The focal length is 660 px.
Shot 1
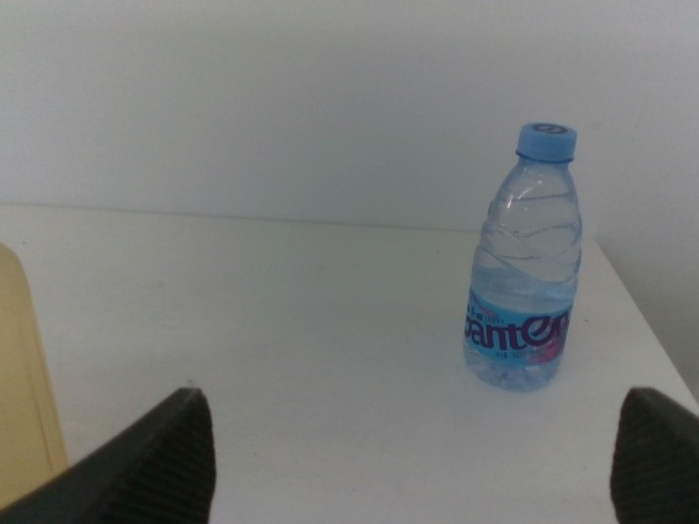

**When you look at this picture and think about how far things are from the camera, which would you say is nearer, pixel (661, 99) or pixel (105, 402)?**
Pixel (105, 402).

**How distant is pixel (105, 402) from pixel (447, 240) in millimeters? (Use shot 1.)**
Approx. 338 millimeters.

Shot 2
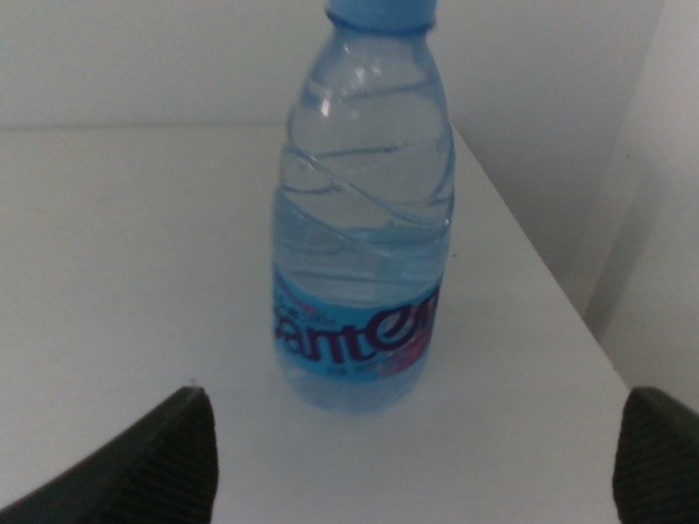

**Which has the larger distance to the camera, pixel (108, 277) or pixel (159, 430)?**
Pixel (108, 277).

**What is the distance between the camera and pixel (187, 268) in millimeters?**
Approx. 325 millimeters.

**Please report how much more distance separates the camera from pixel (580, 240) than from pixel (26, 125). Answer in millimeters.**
Approx. 128 millimeters.

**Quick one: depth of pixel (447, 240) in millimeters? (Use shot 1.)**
Approx. 611 millimeters.

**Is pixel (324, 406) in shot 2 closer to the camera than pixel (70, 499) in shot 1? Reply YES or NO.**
NO.

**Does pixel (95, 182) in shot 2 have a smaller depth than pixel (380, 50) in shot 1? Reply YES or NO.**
YES.

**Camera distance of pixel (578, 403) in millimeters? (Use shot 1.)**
Approx. 399 millimeters.

